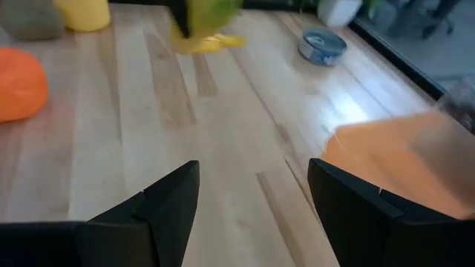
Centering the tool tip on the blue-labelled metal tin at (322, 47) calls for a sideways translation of 14 centimeters right.
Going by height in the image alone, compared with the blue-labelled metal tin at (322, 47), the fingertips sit lower.
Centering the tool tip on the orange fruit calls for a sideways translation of 21 centimeters left.
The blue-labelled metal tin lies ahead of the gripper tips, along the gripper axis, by 37 centimeters.
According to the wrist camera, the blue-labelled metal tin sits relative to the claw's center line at 4 centimeters up.
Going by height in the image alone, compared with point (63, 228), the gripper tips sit higher.
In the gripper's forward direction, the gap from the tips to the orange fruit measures 13 centimeters.
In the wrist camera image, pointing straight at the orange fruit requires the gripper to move up.
